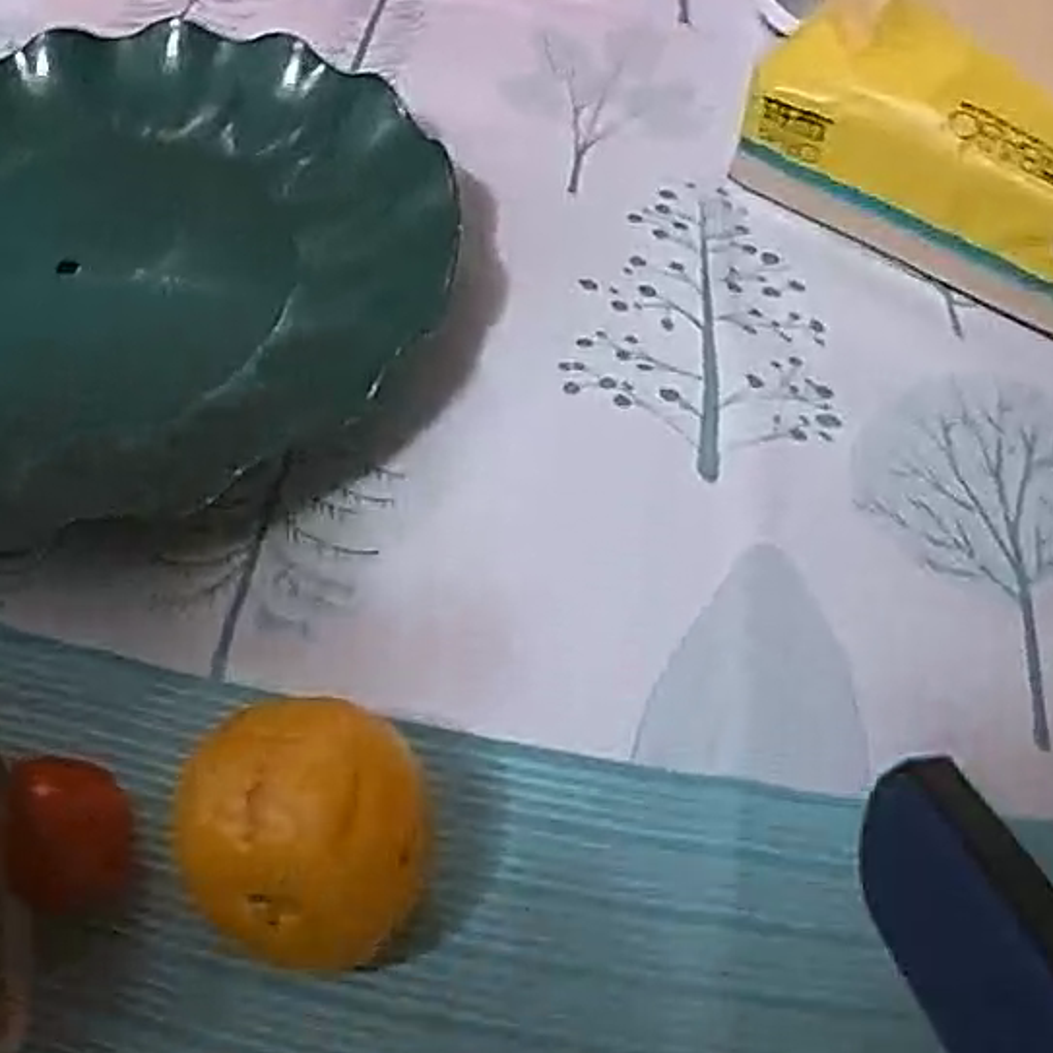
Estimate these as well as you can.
To slide the yellow tissue pack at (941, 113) away from the centre of the photo, which side of it should you push on, right or left?
a) right
b) left
b
Would moving the orange at (305, 796) leftward in the camera view bring it horizontally closer to the yellow tissue pack?
a) yes
b) no
b
If the orange at (305, 796) were pushed a little toward the right edge of the frame, would it get farther from the centre?
a) yes
b) no
b
If a camera held a short fixed distance away must tile images to capture a whole object, which of the orange at (305, 796) or the yellow tissue pack would need fewer tiles?
a) the orange
b) the yellow tissue pack
a
Would the orange at (305, 796) slide through a gap that the yellow tissue pack only barely fits through?
a) no
b) yes
b
With two side-by-side cameras at this spot, which would have the bigger pixel offset between views: the orange at (305, 796) or the yellow tissue pack?
a) the orange
b) the yellow tissue pack
a
